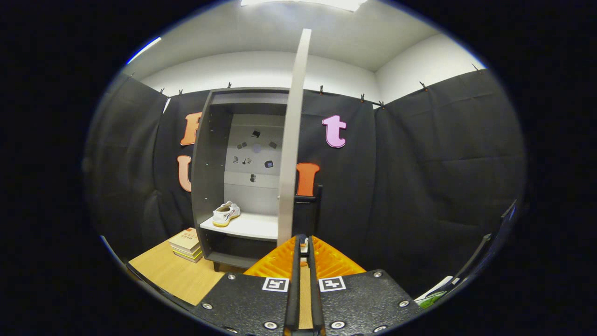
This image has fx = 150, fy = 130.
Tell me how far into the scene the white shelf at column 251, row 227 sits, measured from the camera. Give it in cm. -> About 55.0 cm
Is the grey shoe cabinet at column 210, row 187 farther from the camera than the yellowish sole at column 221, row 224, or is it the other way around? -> The grey shoe cabinet
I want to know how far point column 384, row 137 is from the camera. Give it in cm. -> About 104.8 cm
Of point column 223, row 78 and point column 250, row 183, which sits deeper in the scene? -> Point column 223, row 78
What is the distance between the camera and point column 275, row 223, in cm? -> About 62.8 cm
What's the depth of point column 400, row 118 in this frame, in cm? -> About 93.4 cm
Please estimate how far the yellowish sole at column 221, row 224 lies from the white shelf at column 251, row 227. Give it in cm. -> About 12.1 cm
